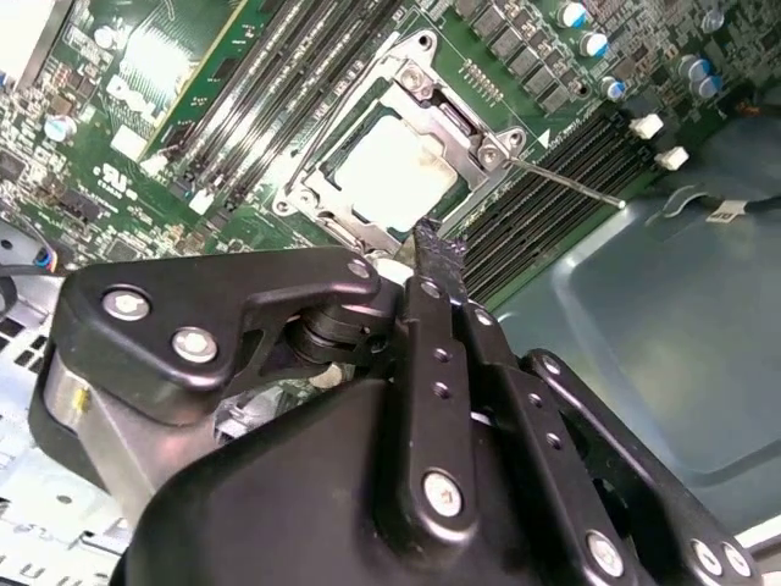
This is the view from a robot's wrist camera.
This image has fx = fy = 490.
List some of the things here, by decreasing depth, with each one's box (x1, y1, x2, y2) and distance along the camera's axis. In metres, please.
1. black RAM slot: [465, 110, 652, 303]; 0.231 m
2. green motherboard: [0, 0, 781, 269]; 0.206 m
3. white connector: [189, 188, 215, 216]; 0.205 m
4. blue silver capacitor: [44, 116, 77, 143]; 0.200 m
5. white connector: [655, 146, 689, 171]; 0.198 m
6. white connector: [139, 154, 170, 177]; 0.194 m
7. blue silver capacitor: [689, 76, 724, 100]; 0.193 m
8. blue silver capacitor: [600, 77, 627, 101]; 0.192 m
9. black RAM slot: [181, 0, 306, 153]; 0.191 m
10. white connector: [630, 114, 664, 140]; 0.190 m
11. black RAM slot: [199, 1, 339, 168]; 0.190 m
12. blue silver capacitor: [678, 55, 713, 83]; 0.188 m
13. black RAM slot: [215, 2, 354, 177]; 0.183 m
14. blue silver capacitor: [580, 32, 609, 57]; 0.183 m

